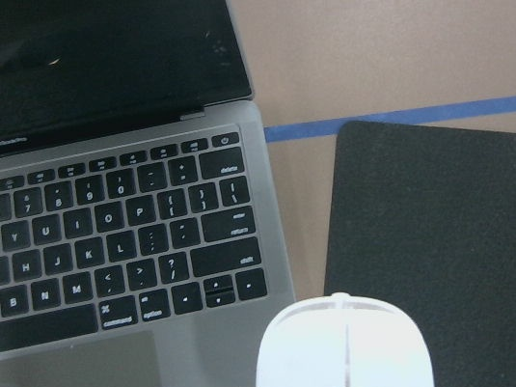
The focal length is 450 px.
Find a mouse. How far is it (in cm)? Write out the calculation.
Location: (338, 347)
Opposite edges: (259, 346), (426, 346)
Size in pixels = 426 - 259 = 167 px
True size: about 5.5 cm
Distance from the camera = focal length * true size / size in pixels = 450 * 5.5 / 167 = 14.8 cm
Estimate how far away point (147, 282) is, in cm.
26.7
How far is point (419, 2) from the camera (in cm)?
29.9
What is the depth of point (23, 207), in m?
0.273
